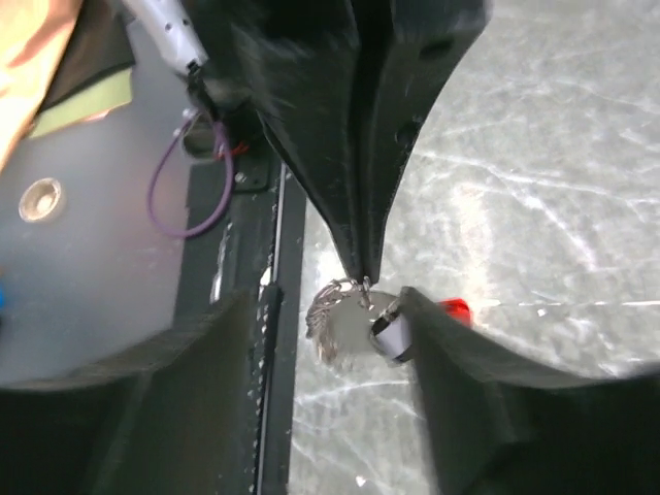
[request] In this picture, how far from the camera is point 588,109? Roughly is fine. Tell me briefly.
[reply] The depth is 472 mm.
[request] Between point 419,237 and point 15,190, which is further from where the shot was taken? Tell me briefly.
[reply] I'd go with point 15,190.
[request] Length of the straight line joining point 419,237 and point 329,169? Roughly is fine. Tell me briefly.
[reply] Straight line: 354 mm.
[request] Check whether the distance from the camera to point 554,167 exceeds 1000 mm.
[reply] Nope.
